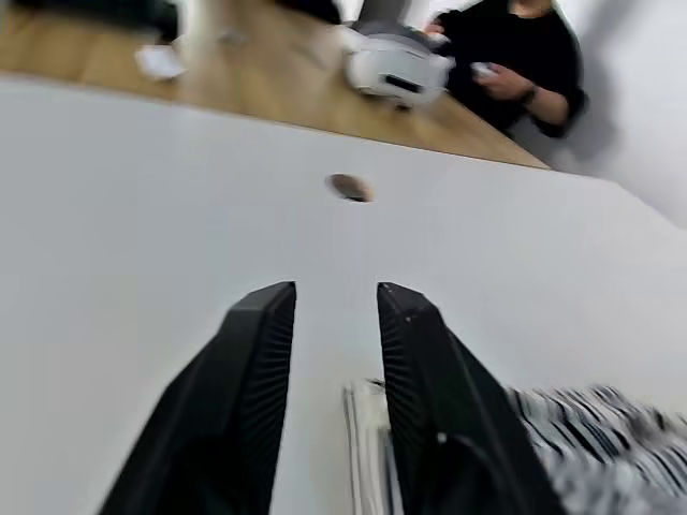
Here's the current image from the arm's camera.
Which one is more distant from the lens: the surface at [242, 383] or the surface at [371, 451]? Use a full sentence. Of the two, the surface at [242, 383] and the surface at [371, 451], the farther is the surface at [371, 451].
Verify: the surface at [365, 192] has smaller depth from the camera than the surface at [411, 114]. Yes or no? Yes.
What distance is the surface at [612, 409] from the camera at? Roughly is fine. Tell me briefly. The depth of the surface at [612, 409] is 8 inches.
